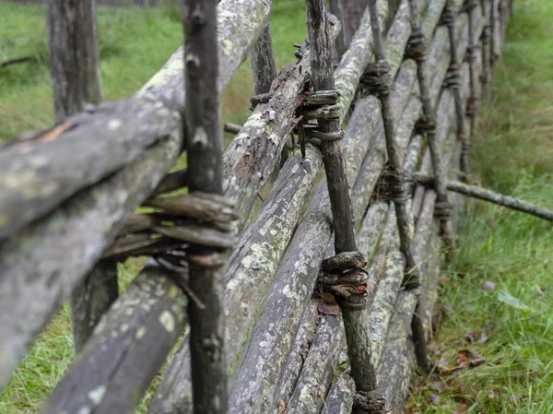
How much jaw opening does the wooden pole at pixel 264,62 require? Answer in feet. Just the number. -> 0.2
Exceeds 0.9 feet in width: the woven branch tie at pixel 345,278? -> no
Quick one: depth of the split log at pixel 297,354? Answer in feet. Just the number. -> 6.8
